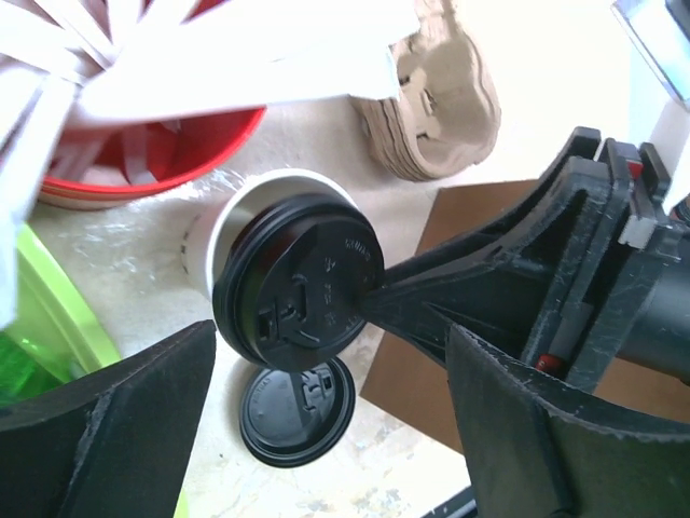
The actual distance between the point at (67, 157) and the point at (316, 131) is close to 175mm.
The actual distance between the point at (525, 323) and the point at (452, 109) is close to 233mm.
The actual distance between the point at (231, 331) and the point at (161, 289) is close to 113mm.
